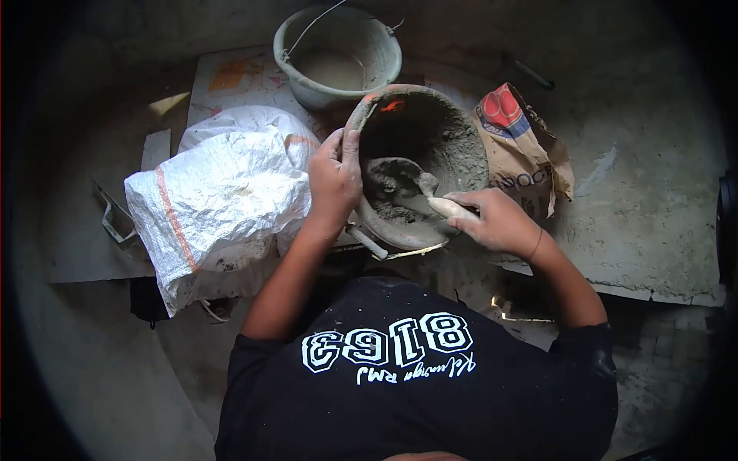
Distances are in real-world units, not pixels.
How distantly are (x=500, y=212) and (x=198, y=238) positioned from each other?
1.238 feet

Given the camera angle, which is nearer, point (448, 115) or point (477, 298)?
point (448, 115)

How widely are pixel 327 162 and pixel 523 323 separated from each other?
6.999ft

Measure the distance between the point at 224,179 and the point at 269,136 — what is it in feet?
0.330

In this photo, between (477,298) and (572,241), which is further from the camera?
(477,298)

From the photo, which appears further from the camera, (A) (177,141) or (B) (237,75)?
(B) (237,75)

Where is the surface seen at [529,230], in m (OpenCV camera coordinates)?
(0.193, 0.000, 0.247)

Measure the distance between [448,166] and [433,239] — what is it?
0.205 meters

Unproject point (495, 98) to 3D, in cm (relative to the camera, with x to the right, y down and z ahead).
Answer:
(30.4, -32.7, 46.7)

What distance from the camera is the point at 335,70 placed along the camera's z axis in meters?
0.442

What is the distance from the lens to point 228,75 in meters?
0.396

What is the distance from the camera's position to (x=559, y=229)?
0.714 meters

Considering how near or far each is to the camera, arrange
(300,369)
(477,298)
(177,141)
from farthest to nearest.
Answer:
1. (477,298)
2. (177,141)
3. (300,369)

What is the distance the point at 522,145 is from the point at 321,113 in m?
0.456

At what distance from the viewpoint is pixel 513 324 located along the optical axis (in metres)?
1.662

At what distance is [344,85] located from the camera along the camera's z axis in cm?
45.7

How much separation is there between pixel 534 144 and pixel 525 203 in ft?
1.347

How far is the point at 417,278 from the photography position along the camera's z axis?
1.597 m

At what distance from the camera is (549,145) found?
0.503 m

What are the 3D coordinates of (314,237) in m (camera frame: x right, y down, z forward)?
(-0.078, 0.009, 0.308)

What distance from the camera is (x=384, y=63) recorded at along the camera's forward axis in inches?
15.66

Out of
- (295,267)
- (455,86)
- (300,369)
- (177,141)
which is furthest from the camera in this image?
(455,86)

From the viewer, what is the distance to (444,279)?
5.344 feet
